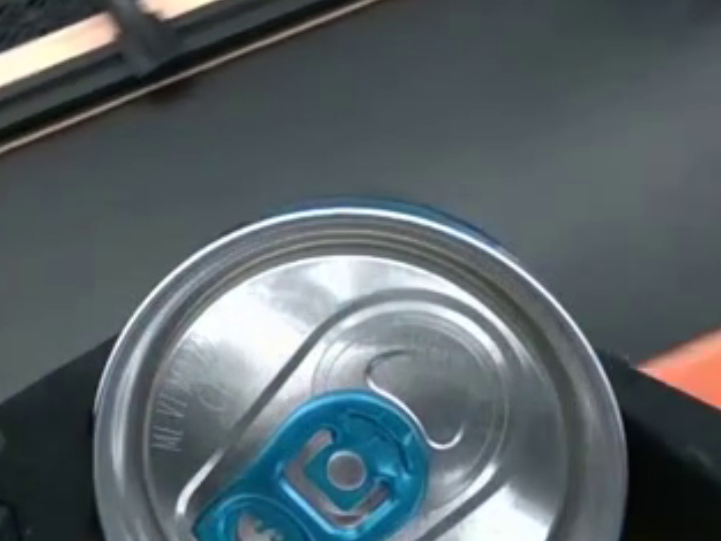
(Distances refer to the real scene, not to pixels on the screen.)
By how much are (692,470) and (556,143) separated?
0.309 metres

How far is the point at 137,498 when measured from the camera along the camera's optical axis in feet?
0.243

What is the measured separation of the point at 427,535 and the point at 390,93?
12.02 inches

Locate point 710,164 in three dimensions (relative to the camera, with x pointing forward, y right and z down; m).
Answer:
(0.372, 0.164, -0.051)

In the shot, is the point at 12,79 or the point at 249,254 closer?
the point at 249,254

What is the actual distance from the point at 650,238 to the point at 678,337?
0.152ft

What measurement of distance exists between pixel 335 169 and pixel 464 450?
28.3 centimetres

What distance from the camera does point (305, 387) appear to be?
0.077 metres

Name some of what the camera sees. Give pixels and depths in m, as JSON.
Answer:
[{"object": "blue-and-silver soda can", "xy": [355, 427], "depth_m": 0.076}]

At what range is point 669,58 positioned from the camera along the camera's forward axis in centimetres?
37.9

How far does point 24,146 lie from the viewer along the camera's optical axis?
33.9cm

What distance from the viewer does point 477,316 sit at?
0.079 meters

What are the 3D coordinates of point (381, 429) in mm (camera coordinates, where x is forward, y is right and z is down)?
(76, 2, 16)

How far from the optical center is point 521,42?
37.2 centimetres

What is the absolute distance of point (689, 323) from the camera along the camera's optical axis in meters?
0.358

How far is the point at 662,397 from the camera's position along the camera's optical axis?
8.6 centimetres
